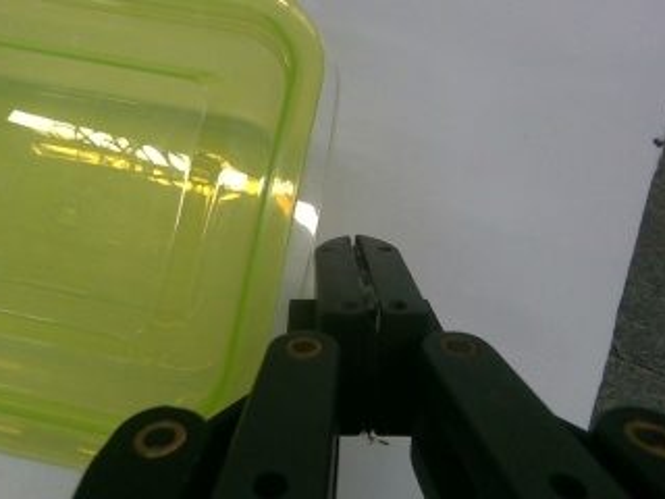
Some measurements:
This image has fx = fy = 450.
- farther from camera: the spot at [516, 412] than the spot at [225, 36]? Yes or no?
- No.
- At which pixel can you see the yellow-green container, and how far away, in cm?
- [71, 208], 14.3 cm
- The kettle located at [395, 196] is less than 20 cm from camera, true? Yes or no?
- Not in the image.
